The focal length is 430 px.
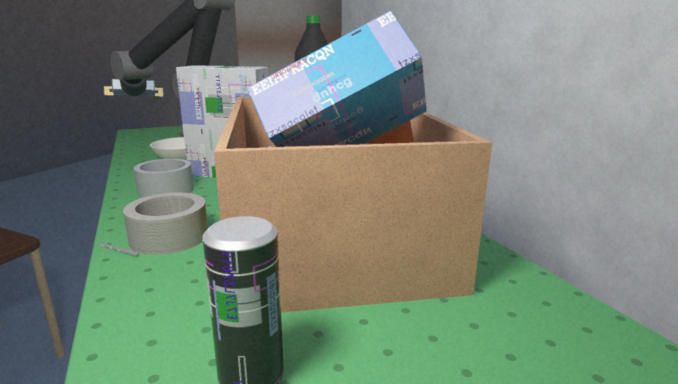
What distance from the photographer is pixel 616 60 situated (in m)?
0.648

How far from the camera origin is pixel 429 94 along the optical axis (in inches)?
42.72

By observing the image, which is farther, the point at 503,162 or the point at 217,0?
the point at 217,0

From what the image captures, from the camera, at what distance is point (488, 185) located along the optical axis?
0.935 meters

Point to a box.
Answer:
(344, 90)

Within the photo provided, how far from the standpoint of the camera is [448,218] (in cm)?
43.8

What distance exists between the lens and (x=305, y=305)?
1.458 feet

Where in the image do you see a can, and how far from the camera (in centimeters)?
(245,300), 30.4 centimeters

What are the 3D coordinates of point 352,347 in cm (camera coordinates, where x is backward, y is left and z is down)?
(-39.3, -1.2, 14.1)

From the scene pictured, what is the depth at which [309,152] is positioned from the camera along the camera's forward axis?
15.44 inches

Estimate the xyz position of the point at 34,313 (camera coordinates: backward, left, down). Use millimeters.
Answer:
(-1829, 1280, 510)

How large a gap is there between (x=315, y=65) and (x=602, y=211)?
1.812 ft

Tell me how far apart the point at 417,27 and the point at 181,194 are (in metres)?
0.757

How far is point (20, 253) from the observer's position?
1388mm

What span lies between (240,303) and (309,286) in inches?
5.55

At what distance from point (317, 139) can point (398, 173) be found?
89 mm

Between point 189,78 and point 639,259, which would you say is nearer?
point 639,259

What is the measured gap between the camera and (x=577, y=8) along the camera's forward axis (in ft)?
2.279
